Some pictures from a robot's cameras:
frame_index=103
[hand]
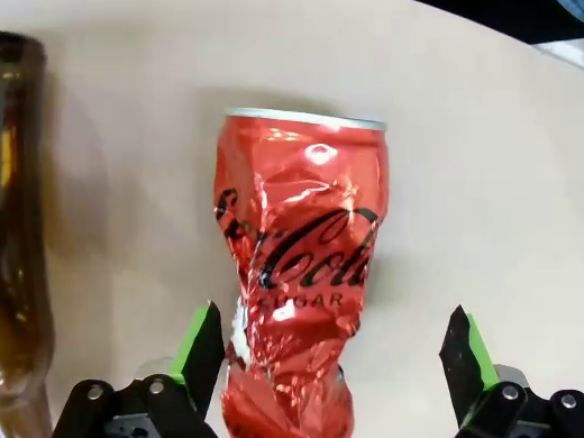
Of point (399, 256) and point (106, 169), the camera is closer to point (106, 169).
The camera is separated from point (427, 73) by 5.6 inches.
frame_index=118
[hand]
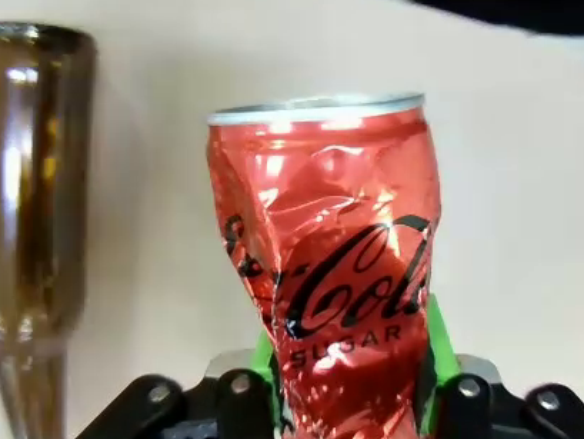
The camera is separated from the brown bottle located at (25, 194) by 6.6 inches.
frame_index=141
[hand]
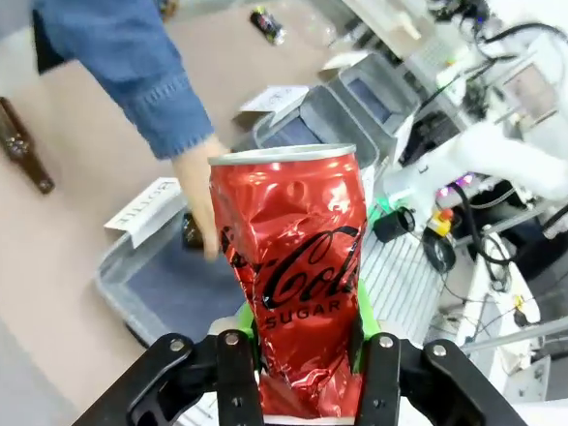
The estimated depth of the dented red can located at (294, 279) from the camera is 4.2 inches.
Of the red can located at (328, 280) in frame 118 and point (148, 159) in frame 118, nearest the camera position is the red can located at (328, 280) in frame 118.
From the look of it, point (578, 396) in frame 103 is 3.3 inches from the camera.
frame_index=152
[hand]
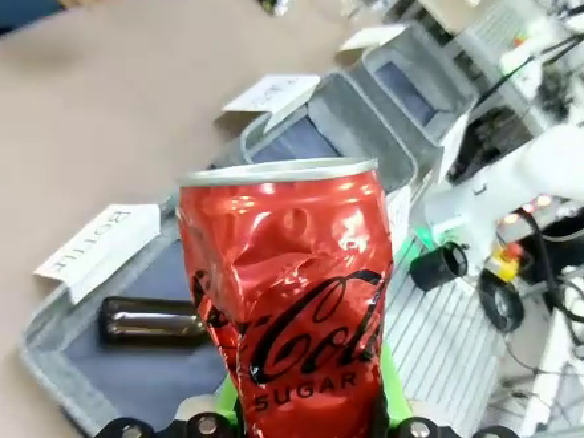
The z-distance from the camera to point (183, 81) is 29.6 inches.
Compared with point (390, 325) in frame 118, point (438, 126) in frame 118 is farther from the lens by 4.1 inches.
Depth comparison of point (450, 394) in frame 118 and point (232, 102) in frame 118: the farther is point (232, 102) in frame 118.
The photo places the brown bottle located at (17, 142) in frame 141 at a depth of 17.0 inches.
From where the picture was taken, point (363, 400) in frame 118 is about 4.7 inches away.
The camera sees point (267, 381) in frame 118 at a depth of 4.6 inches.
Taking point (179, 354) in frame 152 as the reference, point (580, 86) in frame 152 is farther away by 82.7 inches.
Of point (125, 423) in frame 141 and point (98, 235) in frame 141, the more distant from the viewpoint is point (98, 235) in frame 141.
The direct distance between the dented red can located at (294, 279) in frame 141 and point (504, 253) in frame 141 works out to 63.4 inches.
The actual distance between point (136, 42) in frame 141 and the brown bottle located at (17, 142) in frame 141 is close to 11.2 inches.
